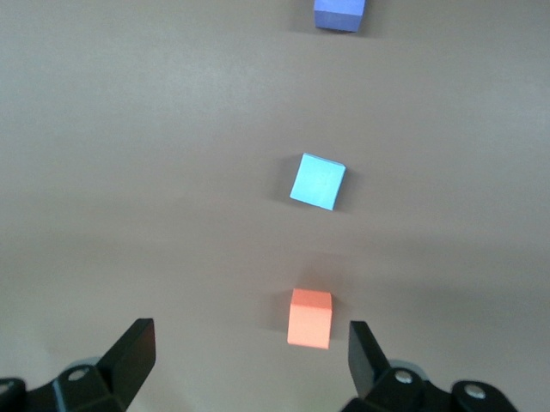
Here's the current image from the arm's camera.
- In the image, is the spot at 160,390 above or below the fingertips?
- below
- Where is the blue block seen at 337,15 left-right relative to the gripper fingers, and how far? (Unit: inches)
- right 3.5 inches
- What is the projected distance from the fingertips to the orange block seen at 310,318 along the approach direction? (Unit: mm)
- 310 millimeters
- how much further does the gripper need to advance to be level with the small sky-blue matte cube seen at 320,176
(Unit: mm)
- 299 millimeters
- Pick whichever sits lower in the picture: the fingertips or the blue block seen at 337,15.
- the fingertips
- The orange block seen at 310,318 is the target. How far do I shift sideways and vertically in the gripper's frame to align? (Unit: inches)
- right 2.5 inches, down 5.5 inches
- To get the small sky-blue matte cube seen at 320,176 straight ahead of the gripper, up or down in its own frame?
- up
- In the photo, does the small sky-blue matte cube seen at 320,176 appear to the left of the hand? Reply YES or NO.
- NO
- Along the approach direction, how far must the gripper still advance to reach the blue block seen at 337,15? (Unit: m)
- 0.282 meters
